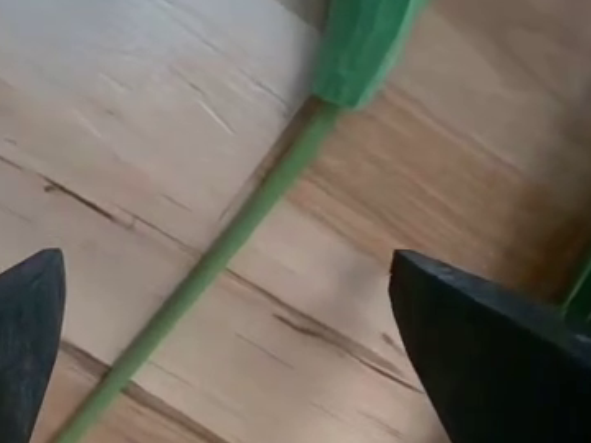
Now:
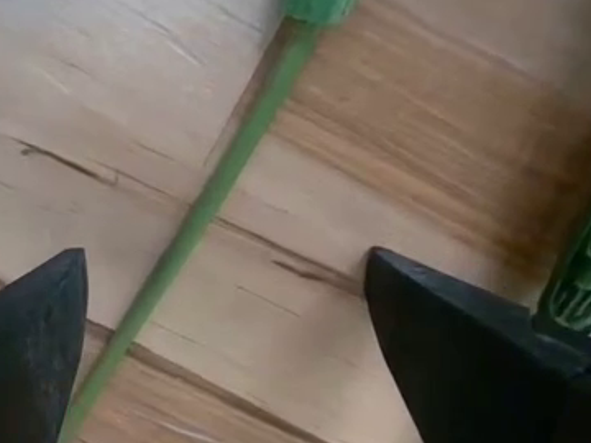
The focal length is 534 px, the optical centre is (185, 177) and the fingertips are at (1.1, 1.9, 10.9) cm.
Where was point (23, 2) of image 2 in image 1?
[69, 51]
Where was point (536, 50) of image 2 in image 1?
[525, 150]
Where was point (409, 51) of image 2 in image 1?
[418, 138]
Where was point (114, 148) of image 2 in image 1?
[137, 195]
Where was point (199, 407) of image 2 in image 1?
out of view
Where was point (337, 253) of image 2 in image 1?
[334, 312]
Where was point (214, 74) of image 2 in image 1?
[240, 138]
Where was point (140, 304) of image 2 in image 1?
[140, 343]
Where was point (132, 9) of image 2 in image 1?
[172, 69]
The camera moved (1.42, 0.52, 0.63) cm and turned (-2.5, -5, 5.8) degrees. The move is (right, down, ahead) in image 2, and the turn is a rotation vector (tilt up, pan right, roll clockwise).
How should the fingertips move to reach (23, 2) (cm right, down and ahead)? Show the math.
In image 1: (69, 51)
Lens distortion: small
With the camera's turn undone = (69, 51) rotated by (2.5, 5, -5.8) degrees = (103, 38)
Parallax in x = 103 - 23 = 80 px
Pixels from centre = 103 - 185 = -82 px
Depth = (focal length × move right - pixels from centre × move ahead) / parallax = (534 × 1.42 - (-82) × 0.63) / 80 = (758.28 - (-51.66)) / 80 = 809.94 / 80 = 10.1 cm
Right of the camera = (x - centre x) × depth / focal length = (23 - 185) × 10.1 / 534 = -3.1 cm
Down from the camera = (y - centre y) × depth / focal length = (2 - 177) × 10.1 / 534 = -3.3 cm
Offset = (right, down, depth) - fingertips = (-3.1, -3.3, 10.1) - (1.1, 1.9, 10.9) = (-4.2, -5.2, -0.8) cm
Between the fingers? no
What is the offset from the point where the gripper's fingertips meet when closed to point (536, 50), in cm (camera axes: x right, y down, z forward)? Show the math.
In image 1: (525, 150)
Lens distortion: small
With the camera's turn undone = (525, 150) rotated by (2.5, 5, -5.8) degrees = (590, 85)
Parallax in x = 590 - 536 = 54 px
Pixels from centre = 590 - 185 = 405 px
Depth = (focal length × move right - pixels from centre × move ahead) / parallax = (534 × 1.42 - 405 × 0.63) / 54 = (758.28 - 255.15) / 54 = 503.13 / 54 = 9.3 cm
Right of the camera = (x - centre x) × depth / focal length = (536 - 185) × 9.3 / 534 = 6.1 cm
Down from the camera = (y - centre y) × depth / focal length = (50 - 177) × 9.3 / 534 = -2.2 cm
Offset = (right, down, depth) - fingertips = (6.1, -2.2, 9.3) - (1.1, 1.9, 10.9) = (5.0, -4.1, -1.6) cm
Between the fingers? no
